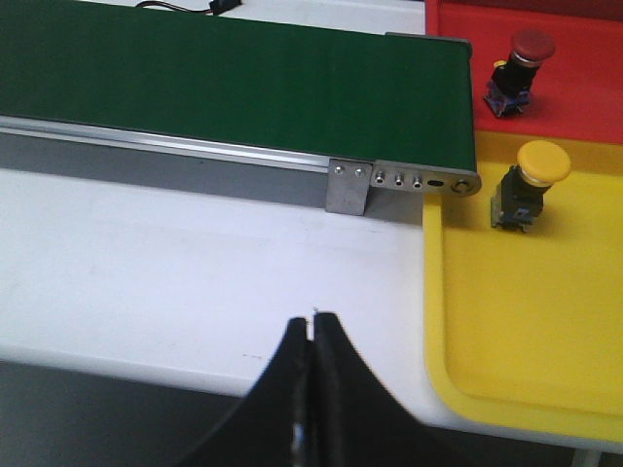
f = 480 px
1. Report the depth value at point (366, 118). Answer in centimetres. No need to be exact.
38 cm
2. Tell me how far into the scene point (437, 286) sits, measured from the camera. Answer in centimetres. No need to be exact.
35 cm
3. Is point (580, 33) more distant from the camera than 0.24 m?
yes
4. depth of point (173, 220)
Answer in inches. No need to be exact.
16 in
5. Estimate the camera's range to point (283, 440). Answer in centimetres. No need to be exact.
7 cm
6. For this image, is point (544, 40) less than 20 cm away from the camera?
no
